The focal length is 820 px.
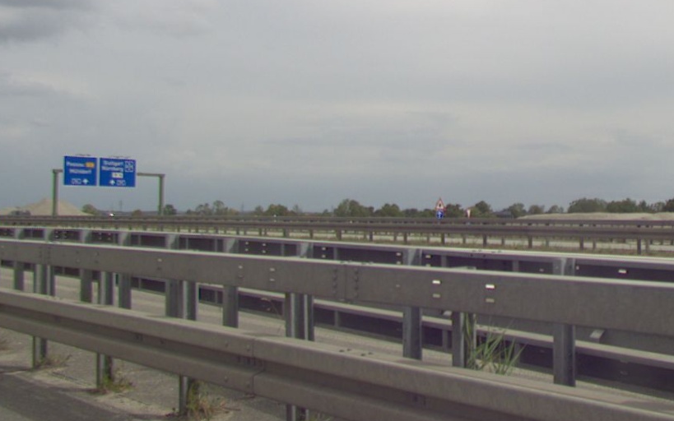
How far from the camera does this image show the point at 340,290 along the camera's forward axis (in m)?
15.0

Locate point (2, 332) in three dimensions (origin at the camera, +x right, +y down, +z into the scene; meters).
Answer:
(-4.03, 1.46, 11.08)

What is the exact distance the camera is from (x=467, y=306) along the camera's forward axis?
1203 centimetres

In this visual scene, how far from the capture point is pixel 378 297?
13.6 meters

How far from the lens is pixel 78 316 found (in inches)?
499

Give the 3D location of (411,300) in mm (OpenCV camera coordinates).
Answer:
(1219, 1387, 13035)

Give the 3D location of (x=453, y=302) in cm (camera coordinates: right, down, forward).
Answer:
(181, 137, 1252)

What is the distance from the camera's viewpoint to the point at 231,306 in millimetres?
7964

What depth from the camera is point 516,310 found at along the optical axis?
1128 cm

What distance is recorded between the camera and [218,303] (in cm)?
800

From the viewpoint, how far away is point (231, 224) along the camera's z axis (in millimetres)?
39677

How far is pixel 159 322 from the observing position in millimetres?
11530
